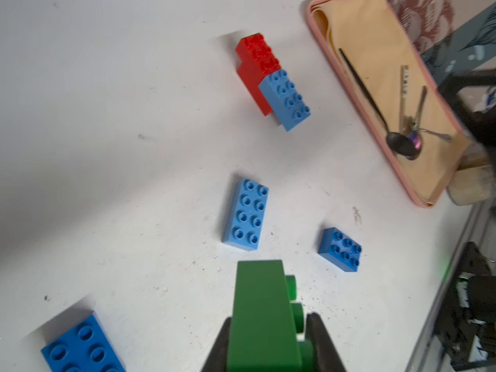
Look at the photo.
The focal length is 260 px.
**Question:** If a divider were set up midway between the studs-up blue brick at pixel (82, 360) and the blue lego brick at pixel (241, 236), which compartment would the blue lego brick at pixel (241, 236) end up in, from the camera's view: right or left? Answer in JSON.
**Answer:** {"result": "right"}

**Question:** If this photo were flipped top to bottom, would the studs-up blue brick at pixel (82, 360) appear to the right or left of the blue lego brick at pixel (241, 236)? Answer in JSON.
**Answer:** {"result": "left"}

